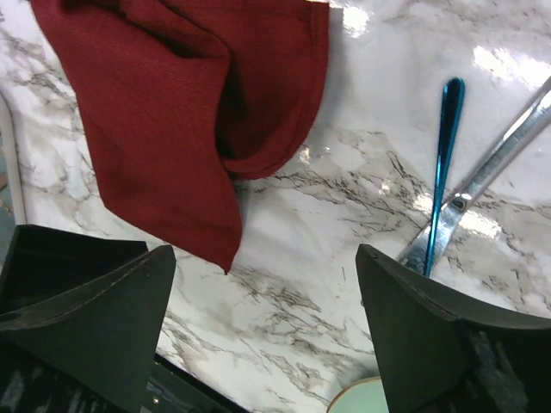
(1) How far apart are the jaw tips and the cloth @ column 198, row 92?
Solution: Around 10 centimeters, I'd say.
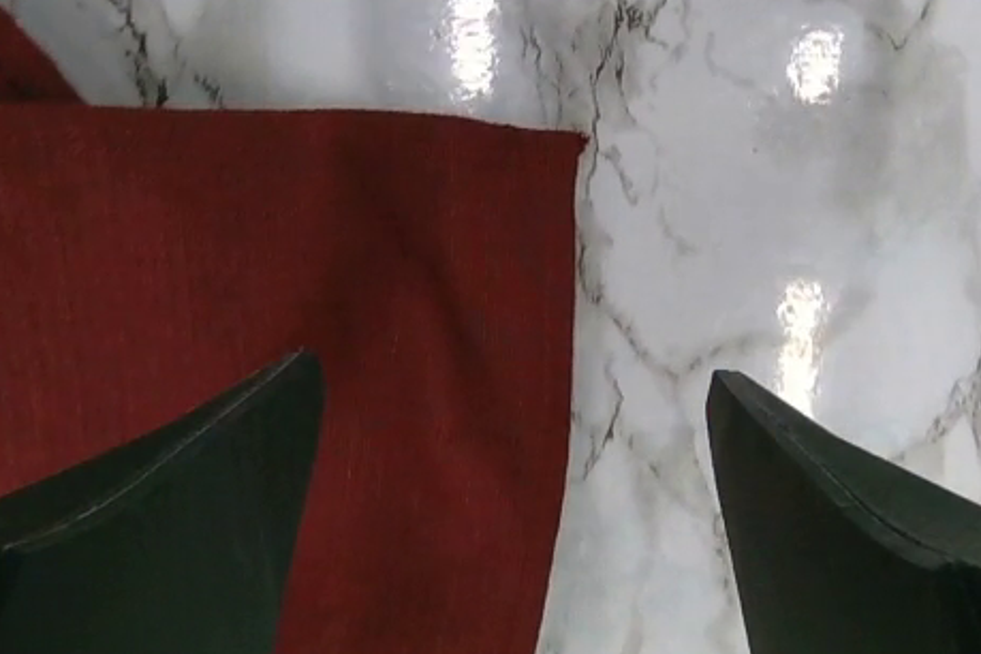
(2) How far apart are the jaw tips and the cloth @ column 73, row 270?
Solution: Around 10 centimeters, I'd say.
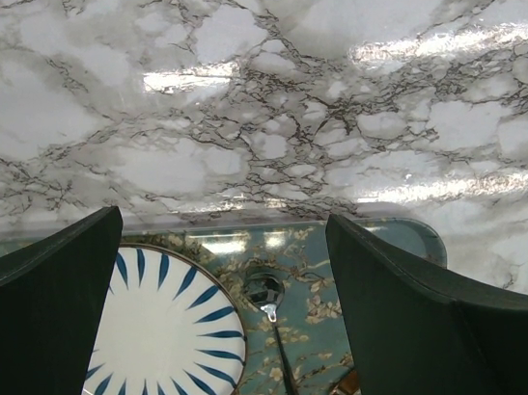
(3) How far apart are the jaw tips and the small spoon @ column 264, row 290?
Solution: Around 19 centimeters, I'd say.
